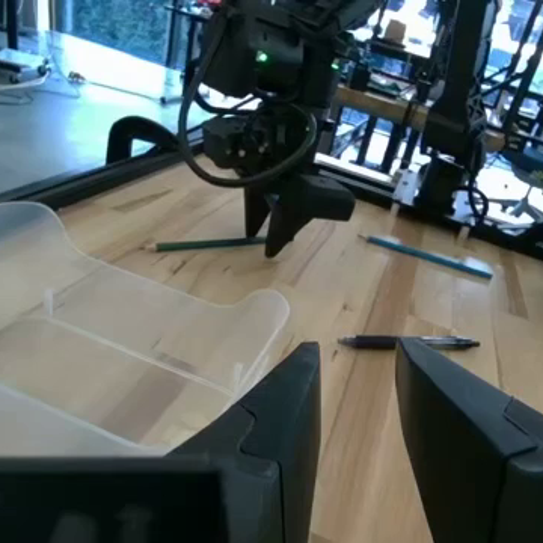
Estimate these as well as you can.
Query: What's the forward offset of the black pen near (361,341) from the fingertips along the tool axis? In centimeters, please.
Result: Approximately 27.0 cm
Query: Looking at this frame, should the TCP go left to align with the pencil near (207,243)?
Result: Yes
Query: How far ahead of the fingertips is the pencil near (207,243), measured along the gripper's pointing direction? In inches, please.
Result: Approximately 15.1 in
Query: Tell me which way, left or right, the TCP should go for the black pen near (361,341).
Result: Right
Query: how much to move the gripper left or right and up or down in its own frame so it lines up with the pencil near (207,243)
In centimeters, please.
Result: Left by 11.7 cm, down by 8.3 cm
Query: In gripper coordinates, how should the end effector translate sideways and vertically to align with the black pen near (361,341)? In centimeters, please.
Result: Right by 3.1 cm, down by 13.6 cm
